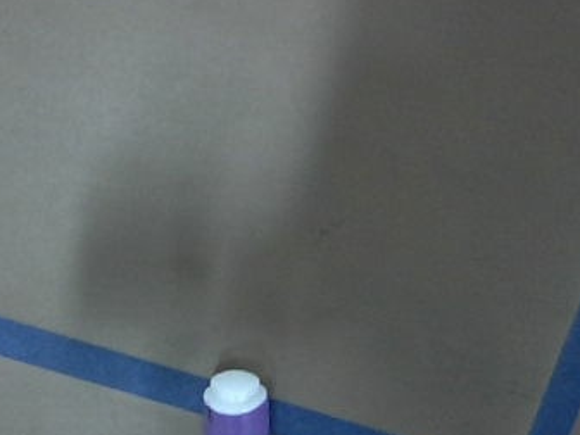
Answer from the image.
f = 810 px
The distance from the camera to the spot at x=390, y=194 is 21 cm.
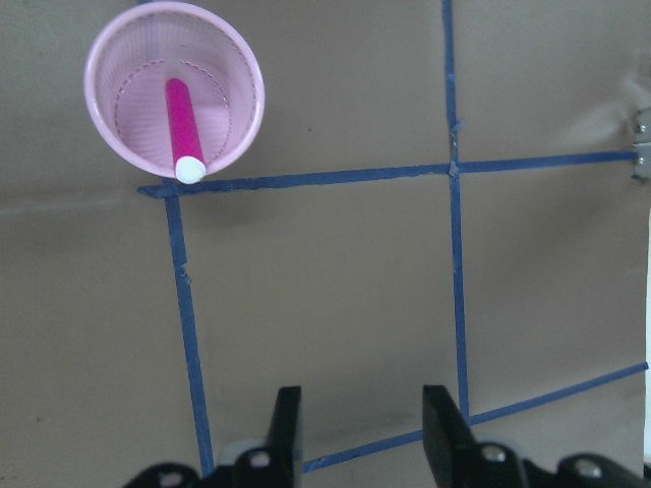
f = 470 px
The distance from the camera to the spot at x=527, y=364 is 47 cm.
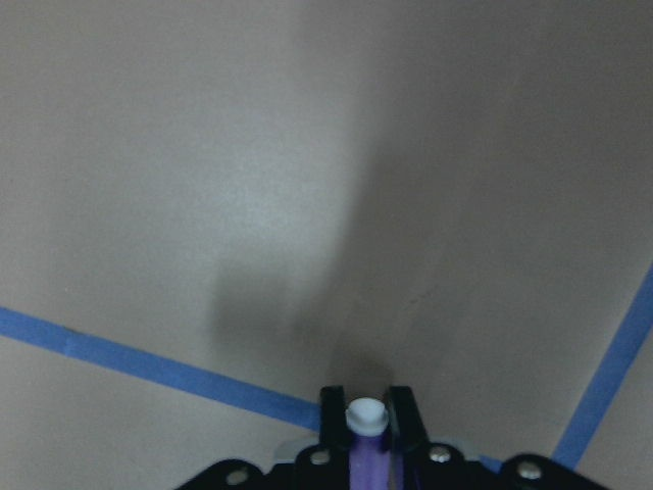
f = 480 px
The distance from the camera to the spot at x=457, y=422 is 18 cm.
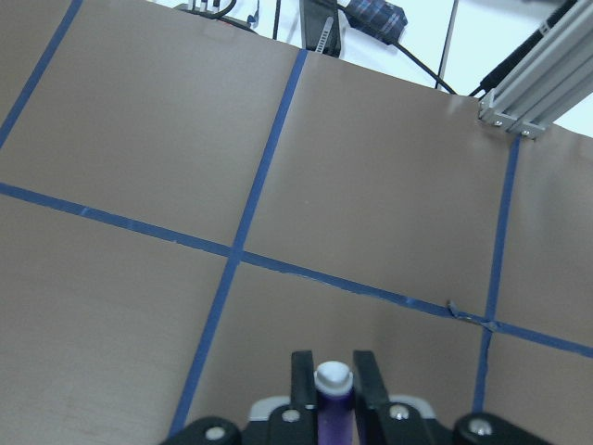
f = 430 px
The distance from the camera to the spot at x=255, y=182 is 41 cm.
